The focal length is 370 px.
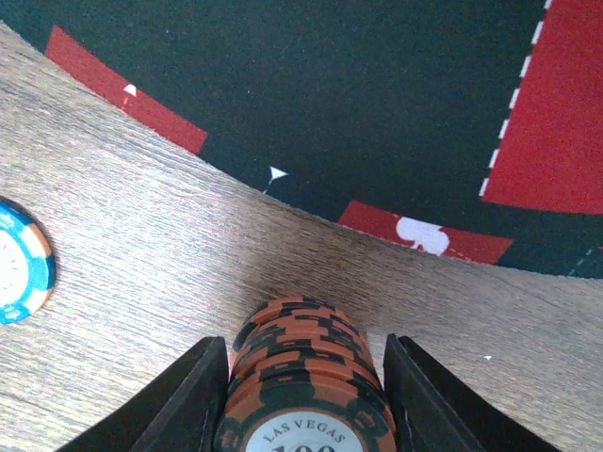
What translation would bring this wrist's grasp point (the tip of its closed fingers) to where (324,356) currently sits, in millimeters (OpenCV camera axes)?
(4, -6, -15)

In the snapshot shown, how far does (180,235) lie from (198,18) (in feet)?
0.185

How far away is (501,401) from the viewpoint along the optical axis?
0.386 feet

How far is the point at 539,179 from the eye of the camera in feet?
0.313

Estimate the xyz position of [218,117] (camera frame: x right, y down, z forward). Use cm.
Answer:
(-2.1, -2.8, 9.3)

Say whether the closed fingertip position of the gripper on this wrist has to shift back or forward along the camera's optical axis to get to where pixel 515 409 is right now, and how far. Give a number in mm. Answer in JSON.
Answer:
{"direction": "forward", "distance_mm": 23}

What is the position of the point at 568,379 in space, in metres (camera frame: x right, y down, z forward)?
(0.085, 0.048, 0.115)

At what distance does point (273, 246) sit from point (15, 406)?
0.348 feet

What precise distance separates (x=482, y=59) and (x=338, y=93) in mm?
36

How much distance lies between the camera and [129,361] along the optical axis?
11.7cm

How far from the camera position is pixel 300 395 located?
7.2 cm

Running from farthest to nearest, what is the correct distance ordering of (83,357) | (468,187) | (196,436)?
(83,357) → (468,187) → (196,436)

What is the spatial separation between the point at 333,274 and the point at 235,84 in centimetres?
5.8

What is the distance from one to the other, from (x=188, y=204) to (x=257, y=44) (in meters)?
0.046

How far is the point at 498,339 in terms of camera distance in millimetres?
112

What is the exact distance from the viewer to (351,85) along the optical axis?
0.090 metres

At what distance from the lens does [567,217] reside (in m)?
0.098

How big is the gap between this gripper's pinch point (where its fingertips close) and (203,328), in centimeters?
3.6

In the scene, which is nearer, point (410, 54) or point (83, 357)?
point (410, 54)

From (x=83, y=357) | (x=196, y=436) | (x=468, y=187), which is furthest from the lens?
(x=83, y=357)

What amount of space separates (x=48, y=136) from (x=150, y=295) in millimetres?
52

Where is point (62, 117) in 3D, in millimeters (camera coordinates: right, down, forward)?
(-63, -29, 97)

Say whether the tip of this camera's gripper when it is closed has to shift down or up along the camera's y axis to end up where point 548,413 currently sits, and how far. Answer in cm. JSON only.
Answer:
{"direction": "down", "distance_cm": 2.7}

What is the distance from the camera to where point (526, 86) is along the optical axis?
0.090 metres

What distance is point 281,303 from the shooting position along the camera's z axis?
10.6 cm

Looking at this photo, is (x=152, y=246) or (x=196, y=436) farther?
(x=152, y=246)

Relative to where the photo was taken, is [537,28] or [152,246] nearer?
[537,28]
